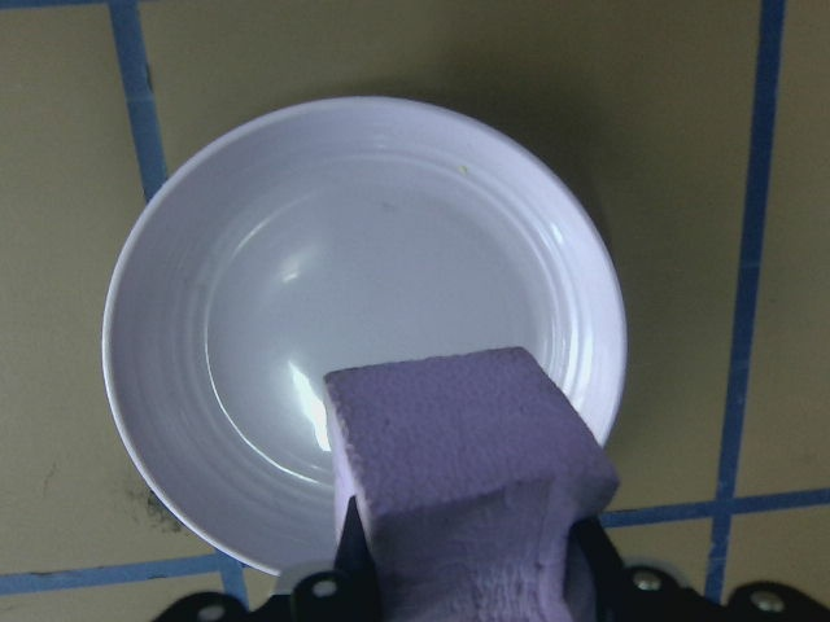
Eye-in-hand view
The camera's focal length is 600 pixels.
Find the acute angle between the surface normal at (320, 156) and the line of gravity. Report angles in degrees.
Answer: 30
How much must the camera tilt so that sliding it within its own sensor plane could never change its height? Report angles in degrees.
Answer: 18
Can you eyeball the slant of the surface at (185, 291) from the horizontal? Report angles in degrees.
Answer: 31
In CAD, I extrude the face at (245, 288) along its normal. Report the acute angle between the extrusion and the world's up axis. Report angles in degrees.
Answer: 8
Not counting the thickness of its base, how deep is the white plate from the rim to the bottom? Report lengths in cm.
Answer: 2.3
